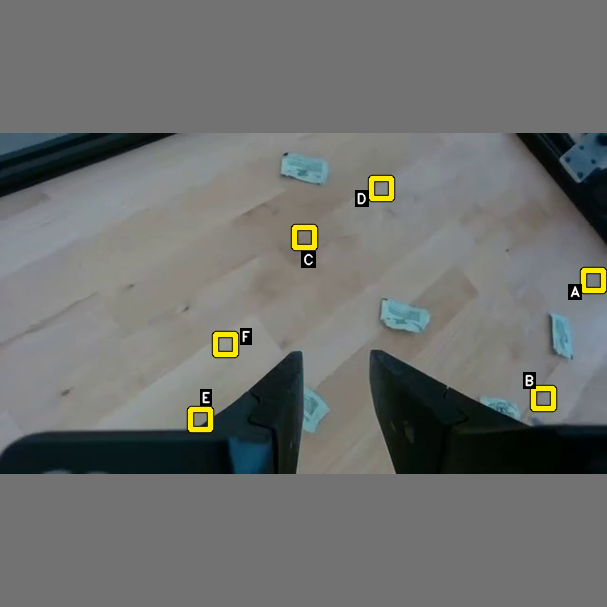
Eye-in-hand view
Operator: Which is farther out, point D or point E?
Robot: Point D.
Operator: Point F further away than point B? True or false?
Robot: False.
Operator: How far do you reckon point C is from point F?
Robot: Around 14.1 centimetres.
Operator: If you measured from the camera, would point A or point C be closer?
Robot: Point C.
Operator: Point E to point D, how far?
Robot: Around 33.0 centimetres.
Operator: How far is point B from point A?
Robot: Around 22.5 centimetres.
